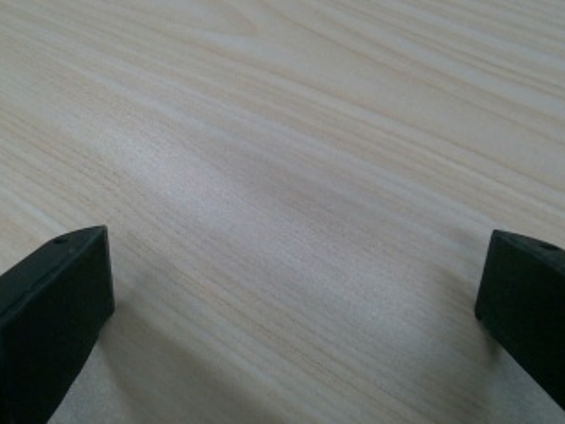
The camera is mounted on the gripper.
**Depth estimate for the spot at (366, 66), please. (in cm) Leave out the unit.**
14

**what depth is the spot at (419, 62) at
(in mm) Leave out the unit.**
143

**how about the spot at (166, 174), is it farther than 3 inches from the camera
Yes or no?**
yes

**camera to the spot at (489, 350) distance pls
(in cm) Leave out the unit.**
10

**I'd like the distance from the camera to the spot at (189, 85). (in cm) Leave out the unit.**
13

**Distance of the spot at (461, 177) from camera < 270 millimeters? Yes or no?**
yes

